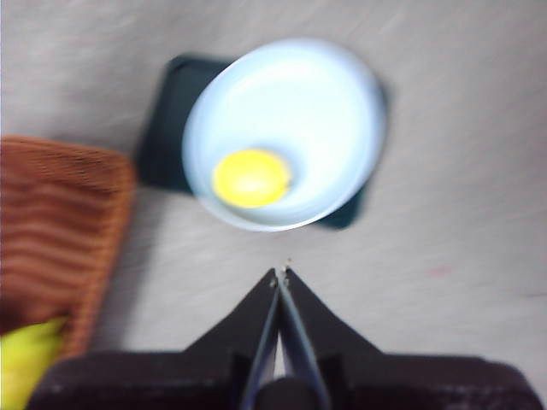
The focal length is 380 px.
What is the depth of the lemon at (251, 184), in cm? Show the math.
Real size ≈ 5.7 cm
Edge pixels: (251, 149), (251, 207)
Size in the image = 207 − 149 = 58 px
Distance = focal length × real size ÷ size in the image = 380 × 5.7 ÷ 58 = 37.3 cm
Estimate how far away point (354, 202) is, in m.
0.390
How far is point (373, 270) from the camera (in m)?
0.379
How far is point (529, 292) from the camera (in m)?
0.347
